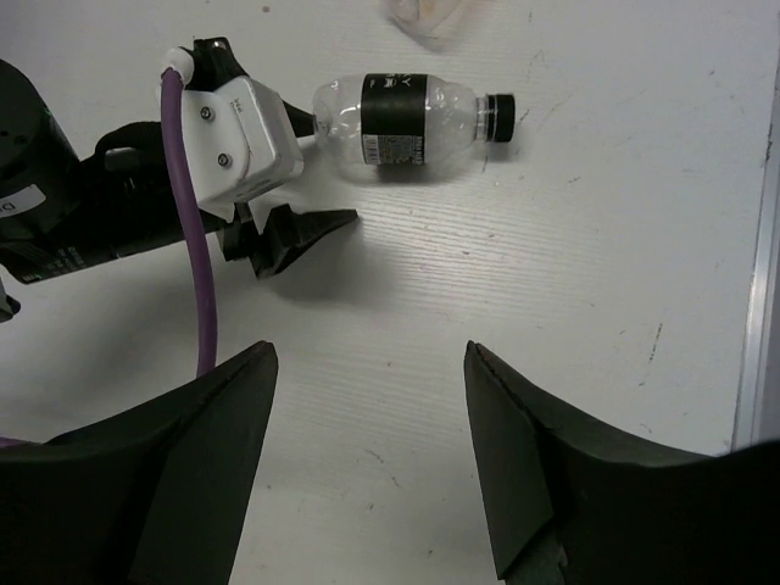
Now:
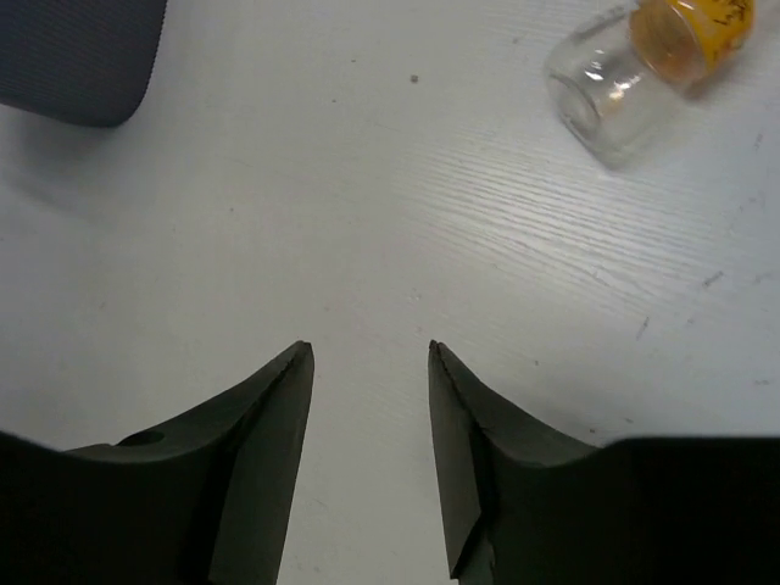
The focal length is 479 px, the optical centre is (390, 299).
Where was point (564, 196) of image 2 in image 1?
hidden
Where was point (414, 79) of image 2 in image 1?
[266, 9]
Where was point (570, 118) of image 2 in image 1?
[399, 21]
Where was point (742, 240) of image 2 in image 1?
[536, 85]
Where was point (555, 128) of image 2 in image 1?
[388, 30]
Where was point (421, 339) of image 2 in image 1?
hidden
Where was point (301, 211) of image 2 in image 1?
hidden
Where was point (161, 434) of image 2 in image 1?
on the gripper
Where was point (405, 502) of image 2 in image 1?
[320, 372]
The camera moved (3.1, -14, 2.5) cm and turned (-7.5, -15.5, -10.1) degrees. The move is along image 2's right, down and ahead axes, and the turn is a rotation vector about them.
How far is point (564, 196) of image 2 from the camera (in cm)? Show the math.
Match in image 1: hidden, so can't triangulate
Depth ≈ 30.1 cm
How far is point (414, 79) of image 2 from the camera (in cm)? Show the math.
Match in image 1: (266, 9)
Lens distortion: small
Without the rotation = (266, 9) rotated by (7.5, 15.5, 10.1) degrees = (454, -85)
Parallax in y = -85 - 79 = -164 px
Pixels from centre = -85 - 299 = -384 px
Depth = (focal length * move down - pixels from centre * move ahead) / parallax = (479 * (-14) - (-384) * 2.5) / (-164) = (-6706 - (-960)) / (-164) = -5746 / (-164) = 35.0 cm
